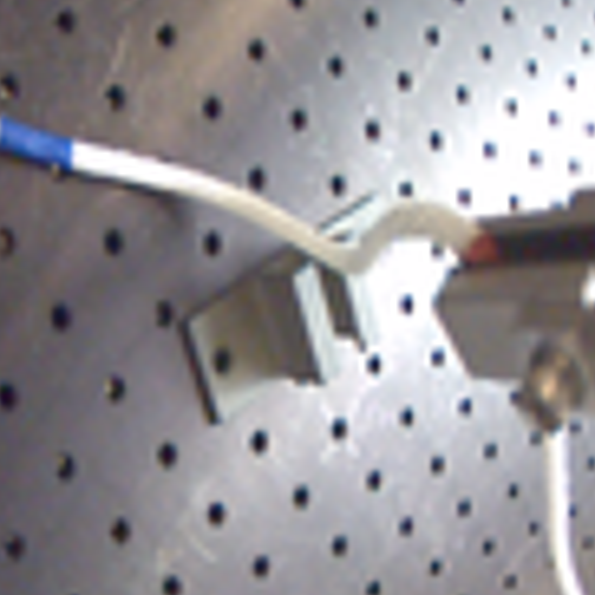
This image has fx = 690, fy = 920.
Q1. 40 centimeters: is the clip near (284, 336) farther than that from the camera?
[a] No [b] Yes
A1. a

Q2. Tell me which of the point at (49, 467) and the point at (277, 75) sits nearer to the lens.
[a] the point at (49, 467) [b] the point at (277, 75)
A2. a

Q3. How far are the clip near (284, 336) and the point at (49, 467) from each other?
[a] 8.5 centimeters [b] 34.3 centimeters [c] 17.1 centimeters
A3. a

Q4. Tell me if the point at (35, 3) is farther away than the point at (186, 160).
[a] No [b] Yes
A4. a

